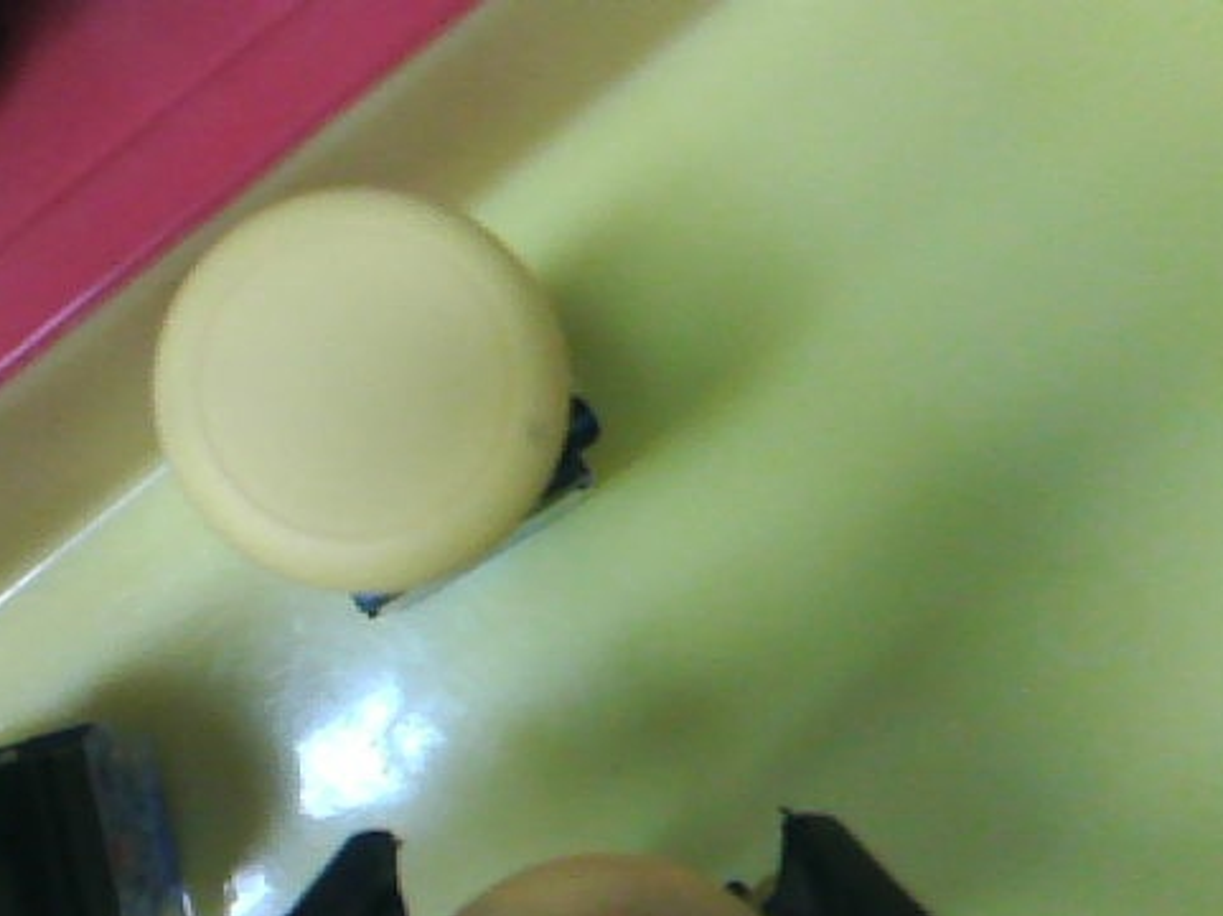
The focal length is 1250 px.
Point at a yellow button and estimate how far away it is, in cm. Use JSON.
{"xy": [362, 357], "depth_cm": 11.6}
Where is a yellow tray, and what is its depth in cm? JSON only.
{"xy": [982, 316], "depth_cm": 19.3}
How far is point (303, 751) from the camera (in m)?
0.19
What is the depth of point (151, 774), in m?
0.19
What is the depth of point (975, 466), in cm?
19.2
